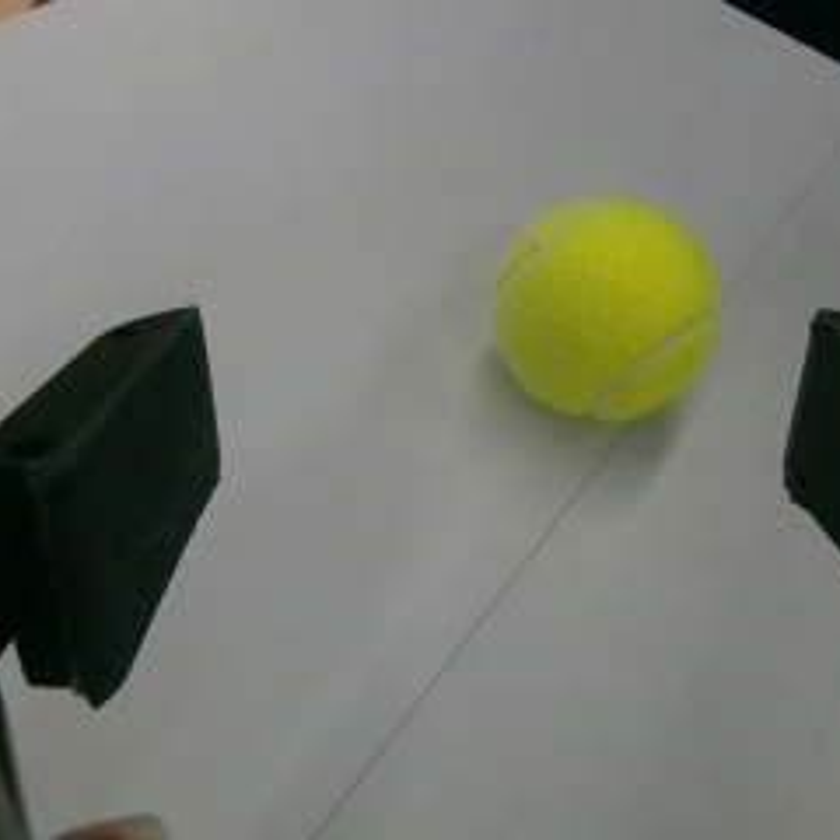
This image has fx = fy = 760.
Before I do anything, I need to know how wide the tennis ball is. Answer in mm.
61
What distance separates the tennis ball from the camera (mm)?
203
